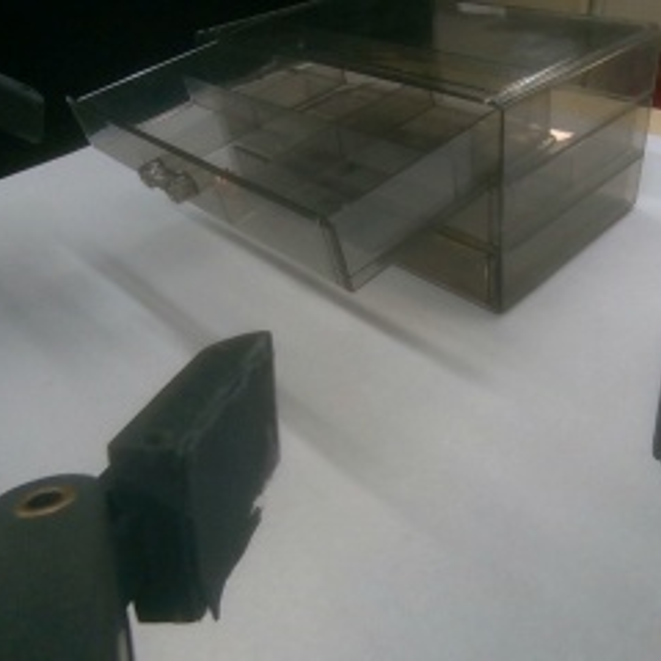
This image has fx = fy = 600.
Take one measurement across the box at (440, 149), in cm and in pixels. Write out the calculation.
True size ≈ 31.2 cm
Edges: (75, 101), (638, 176)
Apparent size = √((638 − 75)² + (176 − 101)²) = 568 px
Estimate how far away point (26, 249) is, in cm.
38.9
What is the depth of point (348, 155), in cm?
31.0
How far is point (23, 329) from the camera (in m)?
0.325
